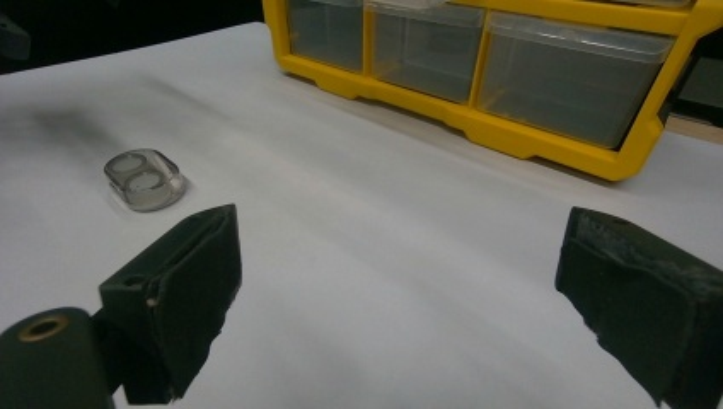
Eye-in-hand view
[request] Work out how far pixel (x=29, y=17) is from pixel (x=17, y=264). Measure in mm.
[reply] 455 mm
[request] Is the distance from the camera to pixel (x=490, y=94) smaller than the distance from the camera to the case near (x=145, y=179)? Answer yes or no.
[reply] no
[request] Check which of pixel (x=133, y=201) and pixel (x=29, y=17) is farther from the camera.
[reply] pixel (x=29, y=17)
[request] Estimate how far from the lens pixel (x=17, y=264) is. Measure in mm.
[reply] 218 mm
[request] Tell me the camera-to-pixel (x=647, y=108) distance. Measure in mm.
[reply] 246 mm
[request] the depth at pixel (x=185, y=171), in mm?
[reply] 297 mm
